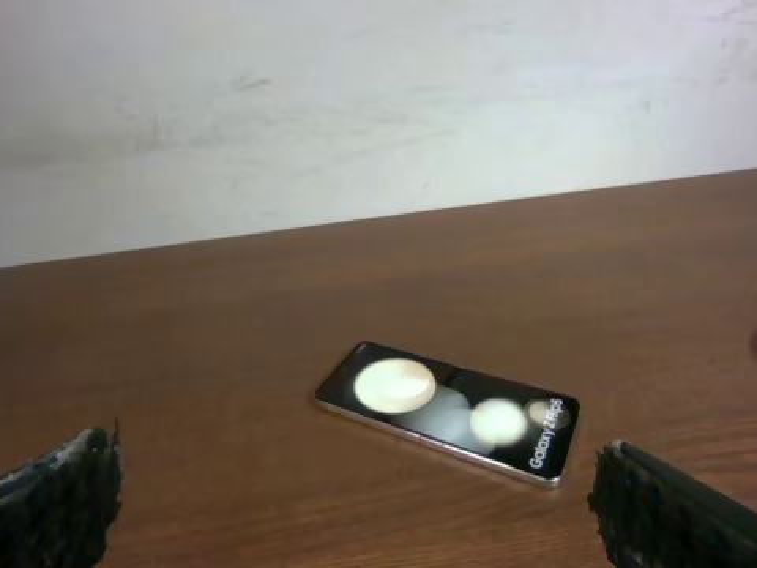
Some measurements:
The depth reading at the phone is thirty-two centimetres.
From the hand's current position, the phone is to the right.
